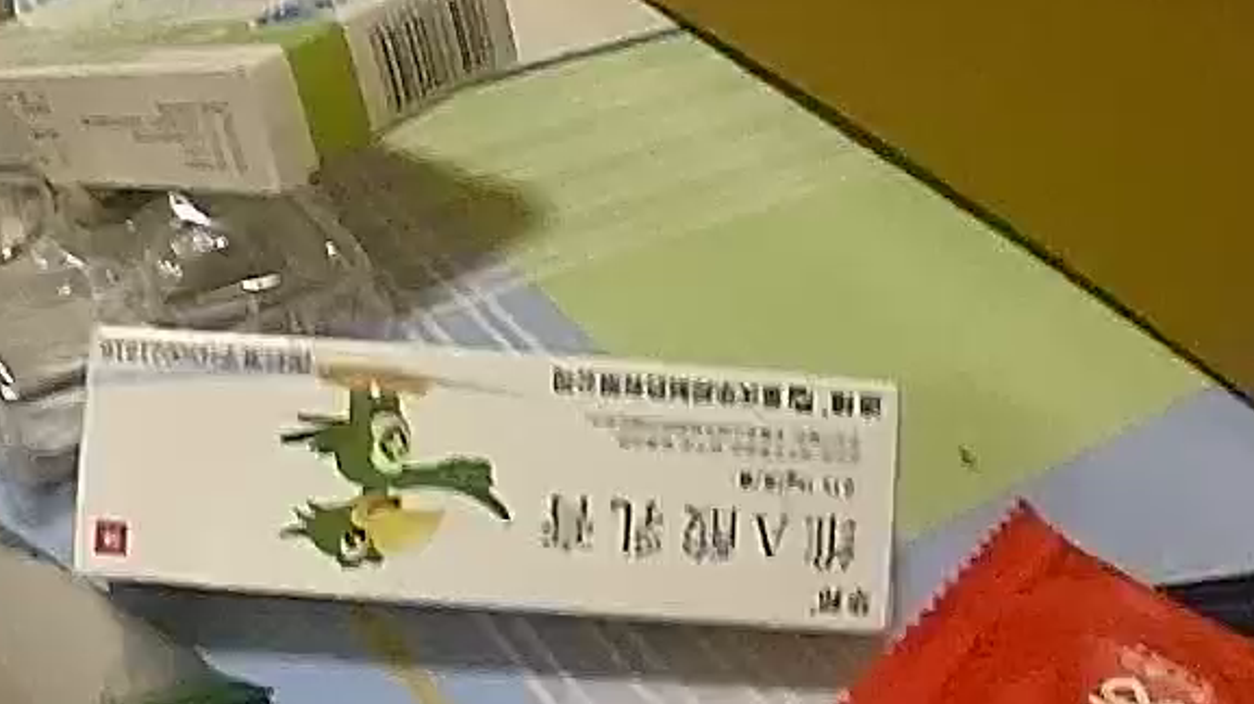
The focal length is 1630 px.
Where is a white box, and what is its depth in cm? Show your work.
Position in the image: (459, 479)
Edge pixels: (83, 451), (894, 506)
Size in the image = √((894 - 83)² + (506 - 451)²) = 813 px
Actual size ≈ 12.3 cm
Depth = focal length · actual size / size in the image = 1630 · 12.3 / 813 = 24.7 cm
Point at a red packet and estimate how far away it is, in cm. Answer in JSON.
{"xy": [1039, 663], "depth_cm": 19.1}
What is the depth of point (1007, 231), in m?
0.349
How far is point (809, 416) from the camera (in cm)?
24.0
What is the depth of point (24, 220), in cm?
29.1
